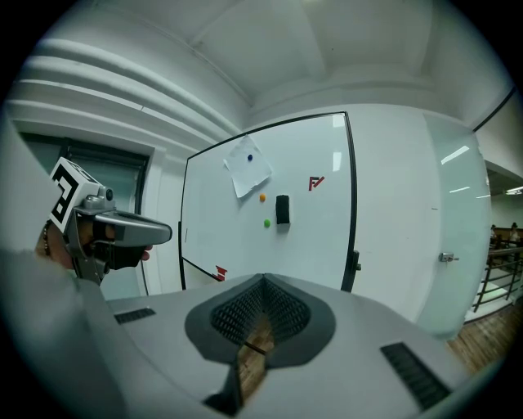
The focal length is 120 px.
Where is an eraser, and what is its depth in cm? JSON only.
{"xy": [283, 210], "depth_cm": 47.9}
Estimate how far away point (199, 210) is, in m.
0.821
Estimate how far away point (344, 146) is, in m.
0.398
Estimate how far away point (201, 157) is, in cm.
86.4
